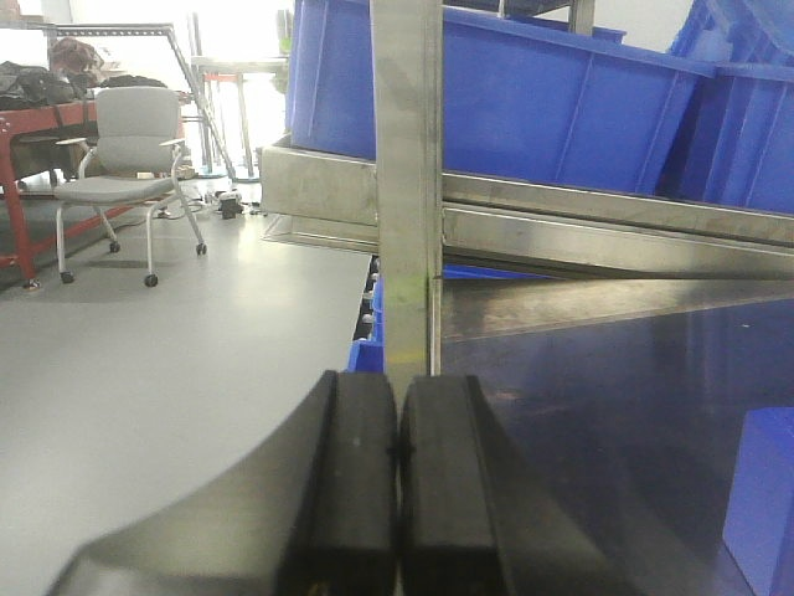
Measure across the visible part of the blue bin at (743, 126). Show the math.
Actual size ≈ 14.6 cm
Edge pixels: (734, 205), (751, 64)
Size in pixels = √((751 − 734)² + (205 − 64)²) = 142 px
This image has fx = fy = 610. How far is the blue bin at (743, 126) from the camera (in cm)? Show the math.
Depth = focal length × actual size / size in pixels = 610 × 14.6 / 142 = 62.7 cm
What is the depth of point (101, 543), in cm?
6.4
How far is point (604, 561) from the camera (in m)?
0.07
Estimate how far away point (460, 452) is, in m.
0.09
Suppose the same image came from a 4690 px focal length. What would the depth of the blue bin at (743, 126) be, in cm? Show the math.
Depth = focal length × actual size / size in pixels = 4690 × 14.6 / 142 = 482.2 cm
